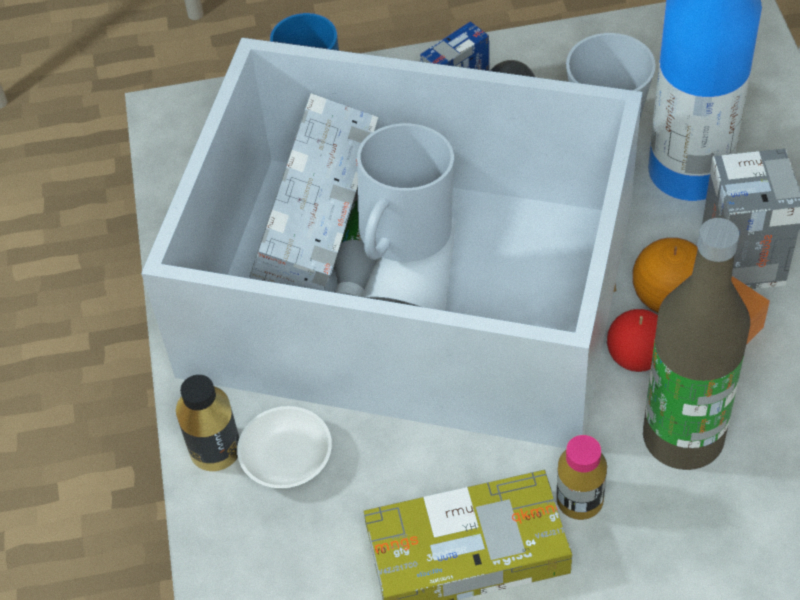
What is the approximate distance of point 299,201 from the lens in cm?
145.7

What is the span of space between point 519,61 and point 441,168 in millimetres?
277

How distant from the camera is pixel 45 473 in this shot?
2.197m

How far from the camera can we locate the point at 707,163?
1.545m

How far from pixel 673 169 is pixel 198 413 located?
551mm

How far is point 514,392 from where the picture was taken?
137.1 centimetres

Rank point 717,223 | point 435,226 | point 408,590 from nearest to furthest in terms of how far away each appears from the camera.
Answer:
point 717,223 < point 408,590 < point 435,226

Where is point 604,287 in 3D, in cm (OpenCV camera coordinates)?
(18.2, -1.1, 136.9)

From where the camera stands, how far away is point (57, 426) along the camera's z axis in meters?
2.242

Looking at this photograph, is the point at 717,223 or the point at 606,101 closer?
the point at 717,223

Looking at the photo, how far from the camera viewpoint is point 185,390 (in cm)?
136.4

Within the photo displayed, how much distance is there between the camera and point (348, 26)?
8.852 feet

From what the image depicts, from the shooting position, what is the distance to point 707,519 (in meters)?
1.376

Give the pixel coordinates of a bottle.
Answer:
(581, 478)

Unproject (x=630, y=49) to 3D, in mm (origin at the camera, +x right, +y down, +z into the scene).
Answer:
(241, -262, 1603)

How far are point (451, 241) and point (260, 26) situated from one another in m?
1.331

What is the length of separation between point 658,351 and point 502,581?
242 mm

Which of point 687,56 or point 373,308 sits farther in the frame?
point 687,56
